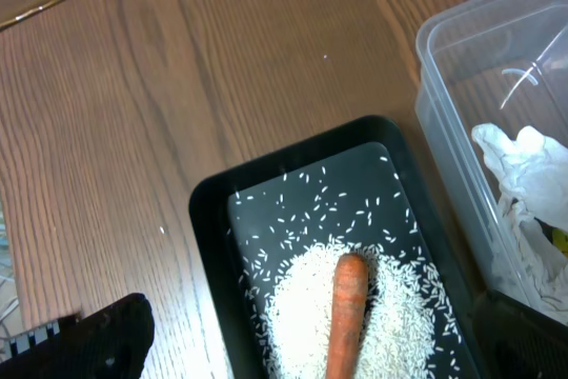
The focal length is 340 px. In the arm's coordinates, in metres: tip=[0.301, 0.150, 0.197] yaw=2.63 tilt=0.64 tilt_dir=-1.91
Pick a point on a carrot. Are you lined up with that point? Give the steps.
Carrot: pixel (350, 280)
Where the gripper would land if lowered vertically: (336, 271)
Offset right in the image ≈ 0.011 m
Offset up in the image ≈ -0.006 m
Image right, in the arm's axes = (cos(yaw), sin(yaw)) = (cos(2.63), sin(2.63)) = (-0.872, 0.490)
Image up, in the arm's axes = (-sin(yaw), cos(yaw)) = (-0.490, -0.872)
Move = offset right × image right + offset up × image up = 0.011 × (-0.872, 0.490) + (-0.006) × (-0.490, -0.872) = (-0.007, 0.011) m
Target = tip + move = (0.301, 0.150) + (-0.007, 0.011) = (0.294, 0.161) m
Distance to move = √((-0.007)² + 0.011²) = 0.013 m
Lined up (within 0.02 m)? 0.013 < 0.02, so yes
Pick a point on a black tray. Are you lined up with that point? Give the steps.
Black tray: pixel (230, 217)
Where the gripper would land if lowered vertically: (336, 271)
Offset right in the image ≈ -0.100 m
Offset up in the image ≈ 0.046 m
Image right, in the arm's axes = (cos(yaw), sin(yaw)) = (cos(2.63), sin(2.63)) = (-0.872, 0.490)
Image up, in the arm's axes = (-sin(yaw), cos(yaw)) = (-0.490, -0.872)
Move = offset right × image right + offset up × image up = -0.100 × (-0.872, 0.490) + 0.046 × (-0.490, -0.872) = (0.065, -0.089) m
Target = tip + move = (0.301, 0.150) + (0.065, -0.089) = (0.366, 0.061) m
Distance to move = √(0.065² + (-0.089)²) = 0.110 m
Lined up (within 0.02 m)? 0.110 ≥ 0.02, so no
